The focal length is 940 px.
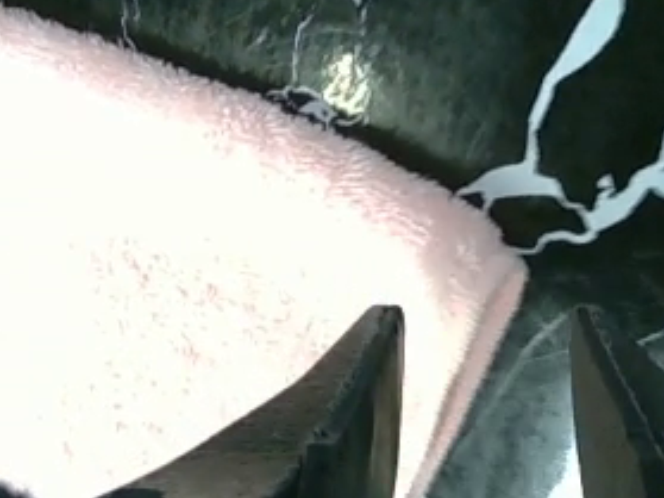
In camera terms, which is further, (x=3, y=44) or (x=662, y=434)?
(x=3, y=44)

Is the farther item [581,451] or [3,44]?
[3,44]

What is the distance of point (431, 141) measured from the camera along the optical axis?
18.2 cm

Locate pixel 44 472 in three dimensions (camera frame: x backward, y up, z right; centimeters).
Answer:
(-23.9, -5.3, -6.7)

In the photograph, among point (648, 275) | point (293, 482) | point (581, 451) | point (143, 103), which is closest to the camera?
point (293, 482)

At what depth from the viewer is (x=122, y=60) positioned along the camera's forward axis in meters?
0.197

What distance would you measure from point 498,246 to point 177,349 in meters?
0.079

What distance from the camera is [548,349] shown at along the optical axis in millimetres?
182

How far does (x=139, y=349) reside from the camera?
22.1 cm

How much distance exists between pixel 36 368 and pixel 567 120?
5.46 inches

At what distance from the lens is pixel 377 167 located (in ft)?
0.587

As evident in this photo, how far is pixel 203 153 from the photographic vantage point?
0.623ft

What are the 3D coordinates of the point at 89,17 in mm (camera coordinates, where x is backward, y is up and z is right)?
(-207, 49, -51)

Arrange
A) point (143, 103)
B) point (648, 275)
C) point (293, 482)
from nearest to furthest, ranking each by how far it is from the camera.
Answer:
point (293, 482)
point (648, 275)
point (143, 103)

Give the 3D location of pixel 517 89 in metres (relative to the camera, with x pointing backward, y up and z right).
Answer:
(-0.171, 0.030, 0.035)

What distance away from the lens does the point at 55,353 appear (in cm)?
23.1

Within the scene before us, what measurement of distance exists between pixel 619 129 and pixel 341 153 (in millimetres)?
53

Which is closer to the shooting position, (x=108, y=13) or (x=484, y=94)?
(x=484, y=94)

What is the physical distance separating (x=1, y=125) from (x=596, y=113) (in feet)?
0.428

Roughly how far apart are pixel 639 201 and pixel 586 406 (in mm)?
56

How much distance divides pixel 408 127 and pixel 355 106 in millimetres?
11

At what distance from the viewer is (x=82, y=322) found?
0.225m

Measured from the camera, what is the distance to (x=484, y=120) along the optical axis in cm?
17.5
